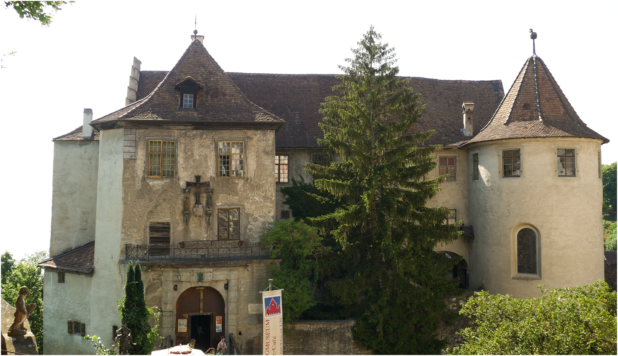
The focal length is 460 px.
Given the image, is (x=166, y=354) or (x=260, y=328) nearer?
(x=166, y=354)

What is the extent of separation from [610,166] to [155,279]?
55.0 meters

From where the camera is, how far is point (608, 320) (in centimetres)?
1195

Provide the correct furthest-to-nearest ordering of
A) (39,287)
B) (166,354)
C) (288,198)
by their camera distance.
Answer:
(39,287), (288,198), (166,354)

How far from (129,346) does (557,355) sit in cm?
1255

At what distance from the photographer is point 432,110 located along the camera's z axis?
26766 mm

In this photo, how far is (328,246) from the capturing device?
2098cm

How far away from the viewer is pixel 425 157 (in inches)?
824

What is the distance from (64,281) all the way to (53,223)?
13.4 feet

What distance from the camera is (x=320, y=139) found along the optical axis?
841 inches

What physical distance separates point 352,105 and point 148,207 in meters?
10.00

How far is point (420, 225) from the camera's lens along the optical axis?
20359 mm

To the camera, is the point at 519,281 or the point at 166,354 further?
the point at 519,281

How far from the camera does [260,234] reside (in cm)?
2011

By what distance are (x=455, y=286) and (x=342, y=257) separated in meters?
5.14

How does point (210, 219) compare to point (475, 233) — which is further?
point (475, 233)

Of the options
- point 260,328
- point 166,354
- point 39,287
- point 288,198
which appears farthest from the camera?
point 39,287

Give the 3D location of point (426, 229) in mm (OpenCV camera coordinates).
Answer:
(5190, 2266, 20234)

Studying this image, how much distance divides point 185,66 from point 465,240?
1696 cm

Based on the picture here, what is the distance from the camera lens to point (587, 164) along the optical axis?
70.8ft

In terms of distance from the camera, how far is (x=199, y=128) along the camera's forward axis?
2017 centimetres

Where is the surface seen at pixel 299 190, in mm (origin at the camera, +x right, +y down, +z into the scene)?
(-458, 633, 23047)

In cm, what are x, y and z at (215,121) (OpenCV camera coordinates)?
(-406, -246, 1991)
